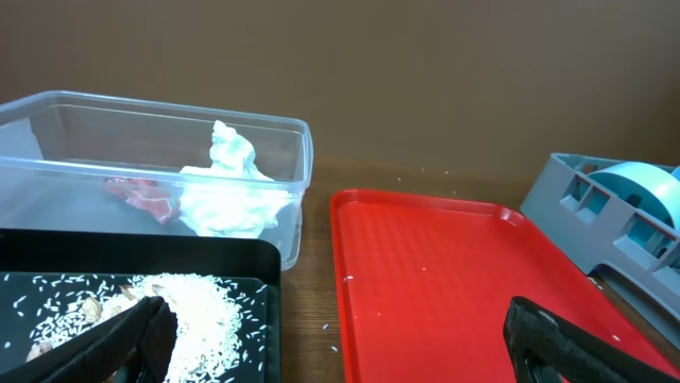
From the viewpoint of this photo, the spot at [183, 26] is 51.0 cm away.
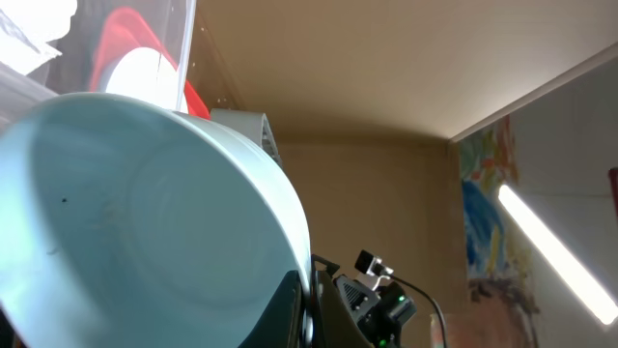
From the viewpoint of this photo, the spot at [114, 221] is 14.7 cm away.
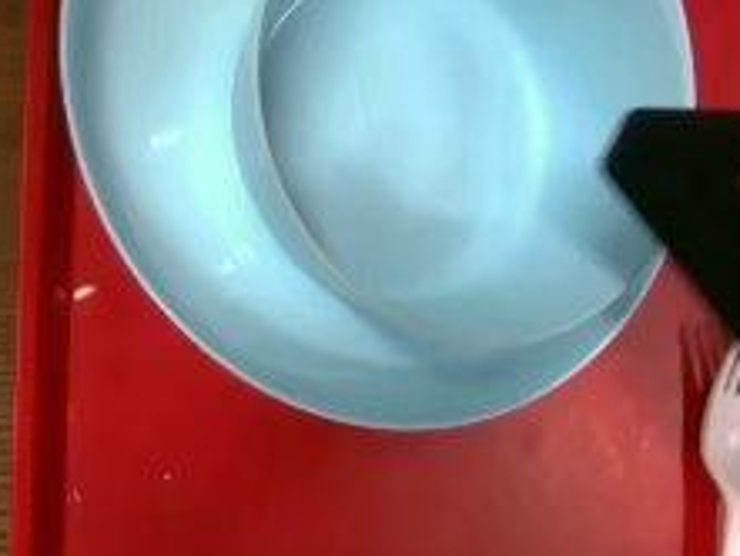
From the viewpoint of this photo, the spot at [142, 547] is 26.8 cm away.
